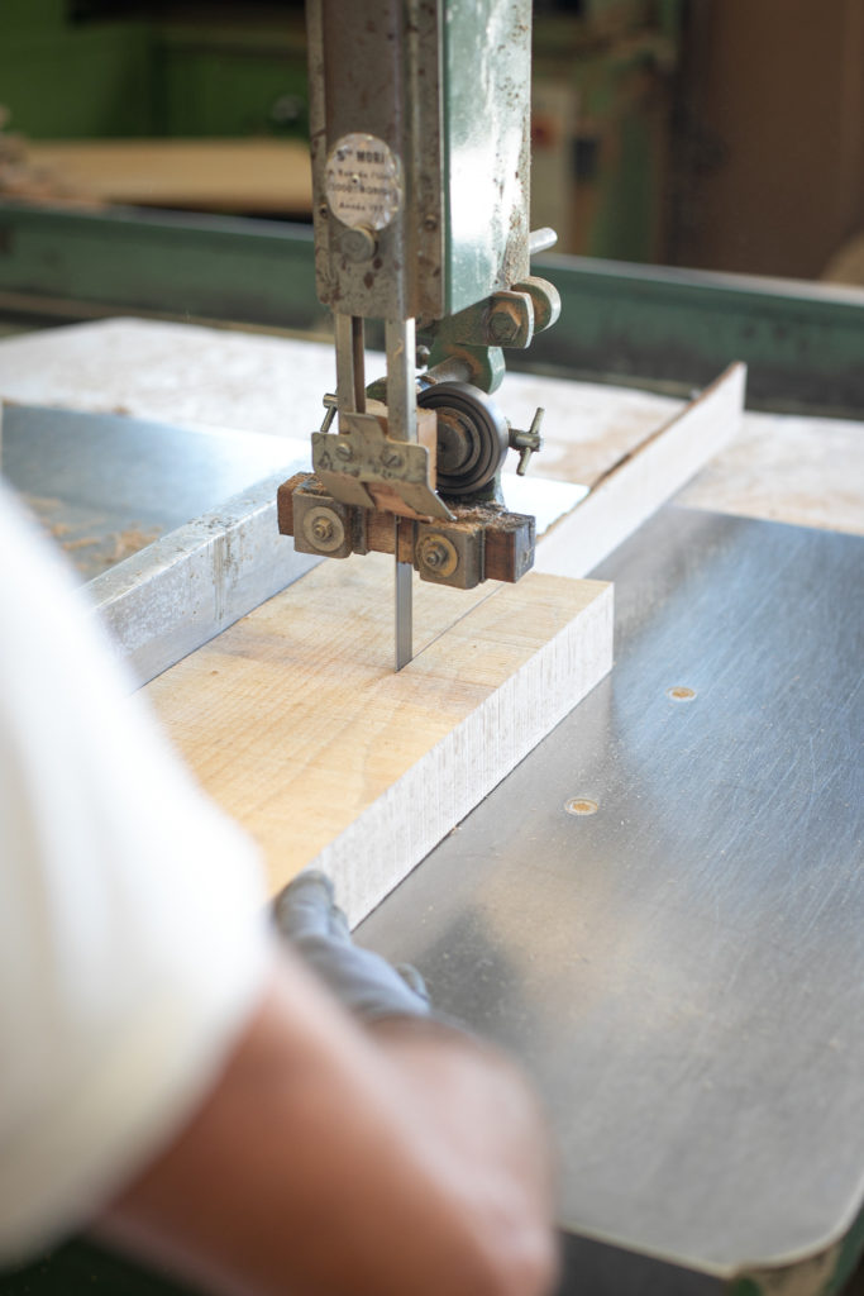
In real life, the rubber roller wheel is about 7 cm long.
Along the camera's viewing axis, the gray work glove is 123 cm out.
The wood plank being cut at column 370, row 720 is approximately 20 cm in width.
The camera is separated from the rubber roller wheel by 145 cm.
